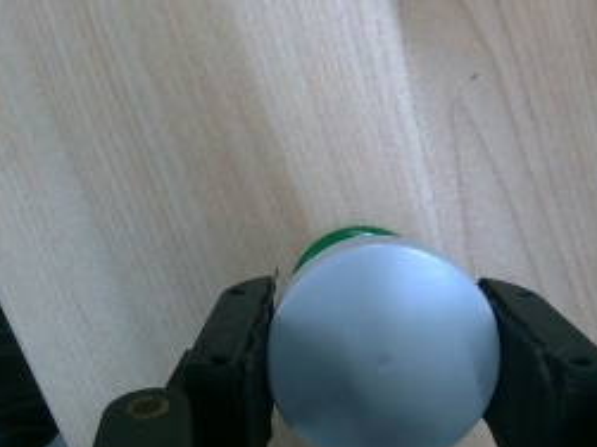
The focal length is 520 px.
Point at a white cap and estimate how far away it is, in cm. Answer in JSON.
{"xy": [384, 331], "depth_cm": 8.1}
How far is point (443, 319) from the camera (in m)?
0.082
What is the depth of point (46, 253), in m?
0.138
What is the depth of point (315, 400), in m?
0.082
